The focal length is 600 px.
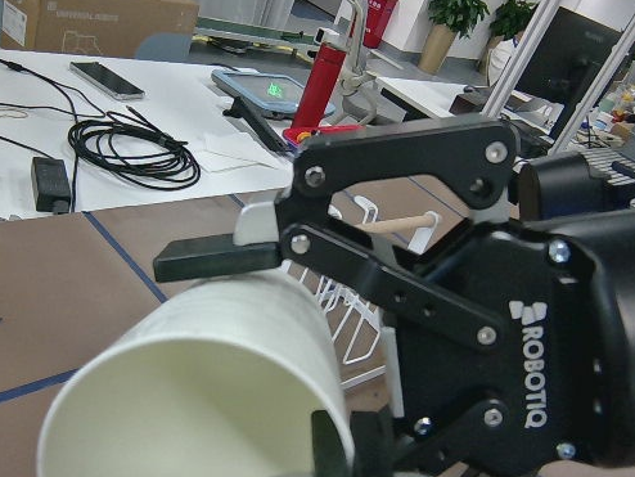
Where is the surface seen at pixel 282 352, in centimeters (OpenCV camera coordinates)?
(-0.8, 2.7, 14.1)

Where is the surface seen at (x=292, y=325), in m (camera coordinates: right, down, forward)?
(-0.007, 0.024, 0.165)

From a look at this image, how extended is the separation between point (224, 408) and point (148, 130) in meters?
1.003

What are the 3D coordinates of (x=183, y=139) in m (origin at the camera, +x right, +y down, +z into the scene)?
(-0.267, -0.197, 1.180)

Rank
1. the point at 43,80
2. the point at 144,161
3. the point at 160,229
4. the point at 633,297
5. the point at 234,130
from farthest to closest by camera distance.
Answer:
the point at 234,130
the point at 43,80
the point at 144,161
the point at 160,229
the point at 633,297

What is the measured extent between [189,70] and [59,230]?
3.095 feet

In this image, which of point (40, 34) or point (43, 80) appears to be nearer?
point (43, 80)

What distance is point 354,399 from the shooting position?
25.34 inches

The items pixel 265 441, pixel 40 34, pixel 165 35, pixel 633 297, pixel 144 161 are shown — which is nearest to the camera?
pixel 633 297

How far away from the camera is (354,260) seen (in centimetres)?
16.2

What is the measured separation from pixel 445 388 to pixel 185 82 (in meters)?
1.385

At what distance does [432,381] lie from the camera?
0.568 ft

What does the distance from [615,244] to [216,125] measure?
1.208 metres

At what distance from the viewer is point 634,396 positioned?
0.147 m

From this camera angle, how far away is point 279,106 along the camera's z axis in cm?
145.6

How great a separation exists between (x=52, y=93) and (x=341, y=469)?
1186 millimetres

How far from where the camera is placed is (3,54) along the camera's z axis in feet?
3.943

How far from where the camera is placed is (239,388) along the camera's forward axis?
0.202m

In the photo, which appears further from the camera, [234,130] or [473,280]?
[234,130]

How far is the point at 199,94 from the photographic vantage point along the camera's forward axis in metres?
1.422

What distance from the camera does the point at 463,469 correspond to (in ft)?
0.670

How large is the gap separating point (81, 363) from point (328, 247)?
461mm
